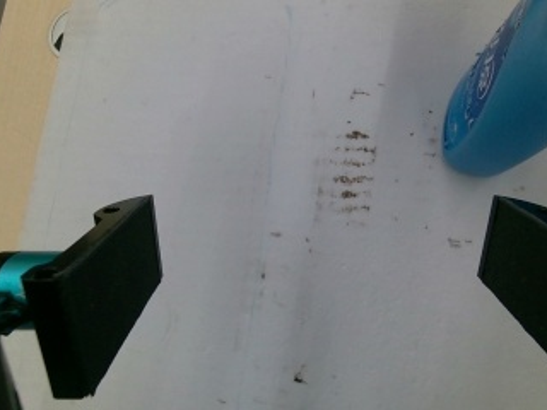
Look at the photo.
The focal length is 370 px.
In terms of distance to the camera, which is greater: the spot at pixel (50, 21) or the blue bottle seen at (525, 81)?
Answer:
The spot at pixel (50, 21).
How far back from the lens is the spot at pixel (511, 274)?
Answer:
9.0 centimetres.
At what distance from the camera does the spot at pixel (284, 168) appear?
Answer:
27.8 centimetres.
